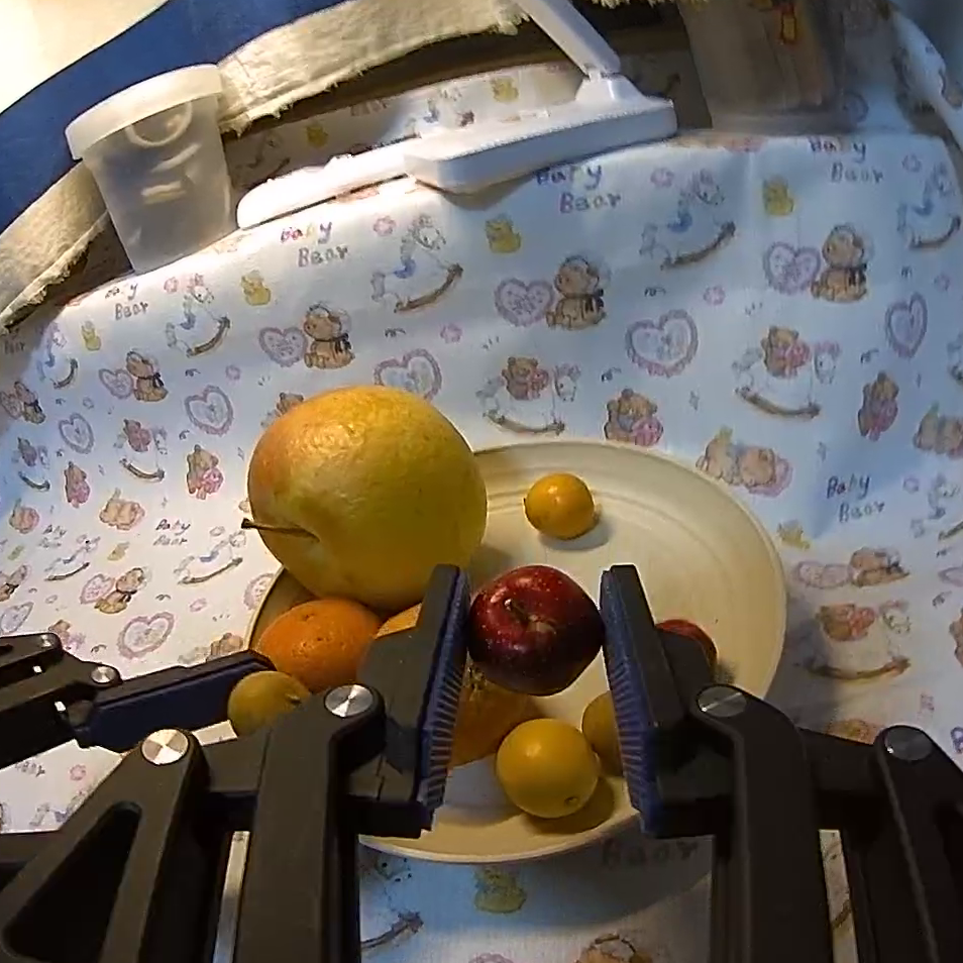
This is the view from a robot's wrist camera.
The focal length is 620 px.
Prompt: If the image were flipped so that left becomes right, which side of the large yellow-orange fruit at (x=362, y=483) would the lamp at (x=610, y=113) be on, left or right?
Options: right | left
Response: left

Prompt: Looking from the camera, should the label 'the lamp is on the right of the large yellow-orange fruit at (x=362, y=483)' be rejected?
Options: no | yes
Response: no

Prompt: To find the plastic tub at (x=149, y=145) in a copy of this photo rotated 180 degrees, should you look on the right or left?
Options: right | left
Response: right

